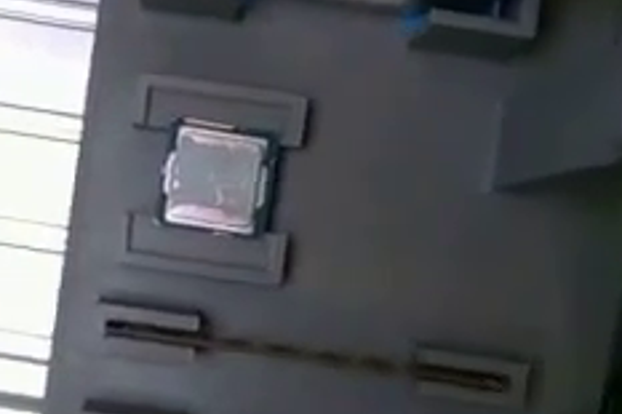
<question>Is the small square chip slimmer than 2 cm? True or false?</question>
<answer>false</answer>
<question>In the wrist camera image, does the small square chip need to be moved right or left to be at the grey parts holder seen at (401, 343)?</question>
<answer>right</answer>
<question>In the wrist camera image, which vertical direction is the small square chip from the grey parts holder seen at (401, 343)? Reply with down or up.</question>
<answer>up</answer>
